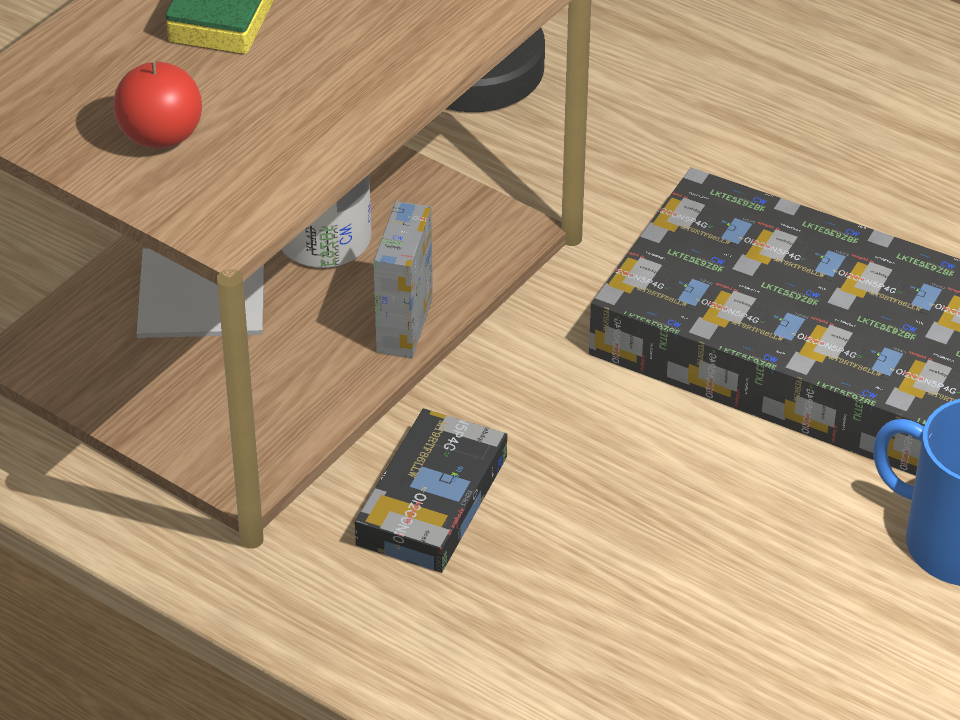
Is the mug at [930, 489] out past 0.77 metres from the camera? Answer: Yes
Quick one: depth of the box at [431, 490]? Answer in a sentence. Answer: The box at [431, 490] sits about 2.0 metres away.
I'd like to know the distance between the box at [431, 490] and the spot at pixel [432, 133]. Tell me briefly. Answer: About 0.4 metres, straight-line.
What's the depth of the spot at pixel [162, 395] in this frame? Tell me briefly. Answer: 2.0 metres, roughly.
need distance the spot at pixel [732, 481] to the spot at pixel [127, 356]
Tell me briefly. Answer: Estimated: 0.5 metres.
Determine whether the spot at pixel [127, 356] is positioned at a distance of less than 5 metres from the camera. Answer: Yes
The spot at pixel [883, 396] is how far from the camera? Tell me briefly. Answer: 2.0 metres, roughly.
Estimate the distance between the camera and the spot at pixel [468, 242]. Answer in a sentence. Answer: Its depth is about 2.2 metres.
